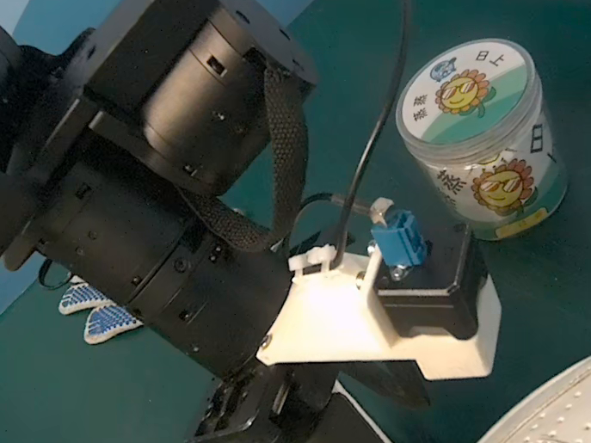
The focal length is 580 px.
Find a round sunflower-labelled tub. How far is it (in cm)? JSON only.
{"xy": [471, 118], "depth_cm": 31.5}
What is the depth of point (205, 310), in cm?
22.3
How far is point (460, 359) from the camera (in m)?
0.209
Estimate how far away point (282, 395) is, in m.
0.236
